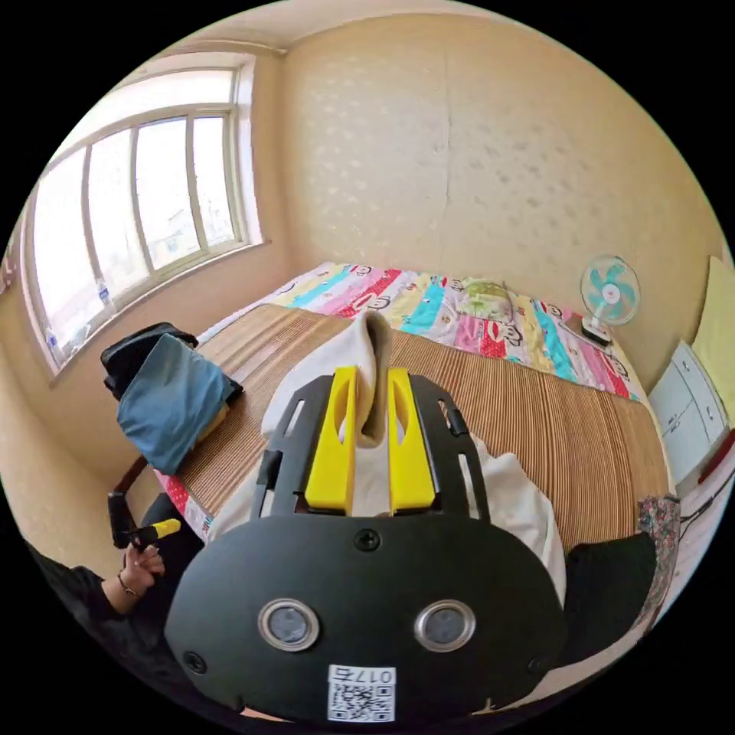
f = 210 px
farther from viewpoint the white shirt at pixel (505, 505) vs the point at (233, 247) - The point at (233, 247)
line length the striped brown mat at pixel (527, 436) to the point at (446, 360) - 379 mm
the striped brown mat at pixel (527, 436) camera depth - 496 mm
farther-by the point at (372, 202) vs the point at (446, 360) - 542 mm
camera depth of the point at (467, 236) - 1174 mm
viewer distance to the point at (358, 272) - 1527 mm
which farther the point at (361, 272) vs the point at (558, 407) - The point at (361, 272)
